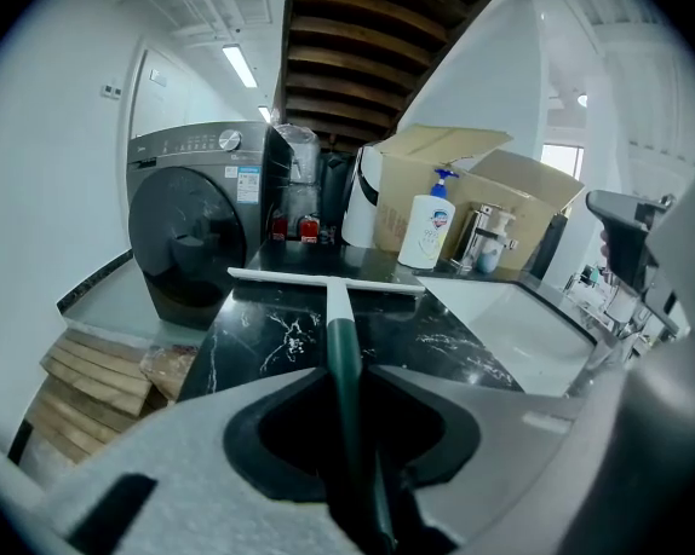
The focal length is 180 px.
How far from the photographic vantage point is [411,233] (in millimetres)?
350

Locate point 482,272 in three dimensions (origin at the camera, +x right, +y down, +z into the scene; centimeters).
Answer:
(37.6, -1.5, 44.8)

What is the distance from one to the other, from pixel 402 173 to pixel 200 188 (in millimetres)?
646

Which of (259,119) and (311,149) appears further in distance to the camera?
(311,149)

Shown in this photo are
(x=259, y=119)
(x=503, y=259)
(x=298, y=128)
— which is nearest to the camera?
(x=259, y=119)

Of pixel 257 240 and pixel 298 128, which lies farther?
pixel 298 128

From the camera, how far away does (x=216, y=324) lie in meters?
0.147

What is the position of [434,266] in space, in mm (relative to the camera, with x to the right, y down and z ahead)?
(192, -25, 386)

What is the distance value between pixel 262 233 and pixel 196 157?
32.4cm

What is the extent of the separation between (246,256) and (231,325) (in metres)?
0.483

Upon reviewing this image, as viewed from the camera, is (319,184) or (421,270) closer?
(421,270)

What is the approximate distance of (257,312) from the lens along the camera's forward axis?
0.165 m

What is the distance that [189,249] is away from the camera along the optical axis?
48.9 centimetres

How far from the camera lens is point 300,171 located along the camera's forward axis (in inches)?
47.32

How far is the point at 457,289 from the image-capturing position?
0.370 meters

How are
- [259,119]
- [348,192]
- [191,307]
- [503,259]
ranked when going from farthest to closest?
[348,192] > [191,307] > [503,259] > [259,119]

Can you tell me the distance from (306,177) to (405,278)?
4.126 feet

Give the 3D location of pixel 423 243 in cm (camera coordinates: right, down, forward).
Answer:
(14.9, -6.7, 34.4)

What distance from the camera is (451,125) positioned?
3.625ft

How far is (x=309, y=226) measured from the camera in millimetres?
1256

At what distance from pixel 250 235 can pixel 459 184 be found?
2.008 feet

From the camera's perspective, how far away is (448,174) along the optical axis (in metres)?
0.297
